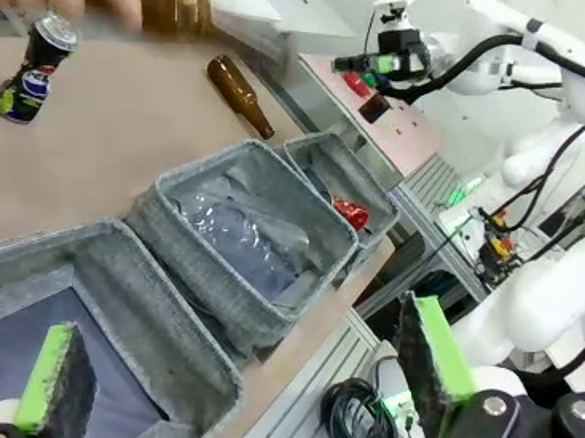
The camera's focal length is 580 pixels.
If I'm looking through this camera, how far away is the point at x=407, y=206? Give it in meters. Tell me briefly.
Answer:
The point at x=407, y=206 sits about 2.04 m away.
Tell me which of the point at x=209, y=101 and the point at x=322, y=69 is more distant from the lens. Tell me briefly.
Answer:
The more distant is the point at x=322, y=69.
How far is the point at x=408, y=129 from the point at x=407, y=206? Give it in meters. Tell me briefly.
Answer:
That's roughly 0.56 m.
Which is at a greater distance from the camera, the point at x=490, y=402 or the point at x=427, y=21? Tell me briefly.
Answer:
That's the point at x=427, y=21.
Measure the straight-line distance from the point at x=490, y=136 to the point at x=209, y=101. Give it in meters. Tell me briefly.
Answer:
2.81 m or so.
